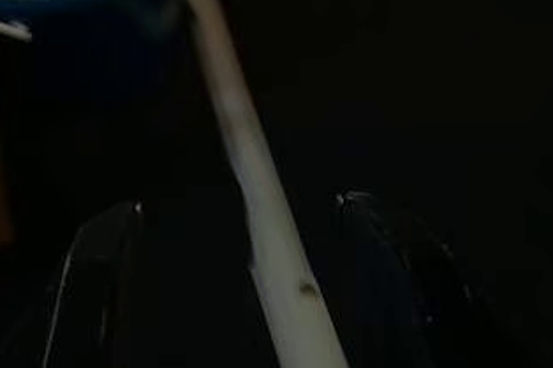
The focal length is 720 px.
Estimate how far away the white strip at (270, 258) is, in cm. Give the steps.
Physical size: about 6.1 cm
Edge pixels: (250, 265), (304, 249)
Size in pixels = sqrt((304 - 250)^2 + (265 - 249)^2) = 56 px
Depth = focal length * physical size / size in pixels = 720 * 6.1 / 56 = 78.4 cm
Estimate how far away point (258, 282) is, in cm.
77.6
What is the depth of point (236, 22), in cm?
91.6
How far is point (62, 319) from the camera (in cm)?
7.6
